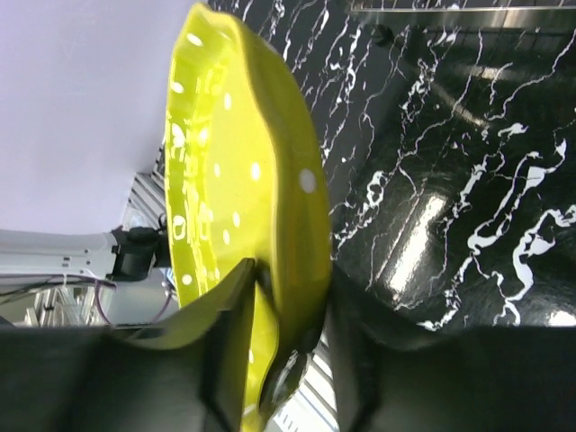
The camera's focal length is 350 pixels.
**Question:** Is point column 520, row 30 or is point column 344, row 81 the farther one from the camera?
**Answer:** point column 344, row 81

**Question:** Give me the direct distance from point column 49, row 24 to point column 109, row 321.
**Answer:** about 674 mm

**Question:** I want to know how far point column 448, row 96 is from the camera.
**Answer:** about 369 mm

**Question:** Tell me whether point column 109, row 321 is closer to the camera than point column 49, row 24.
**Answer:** no

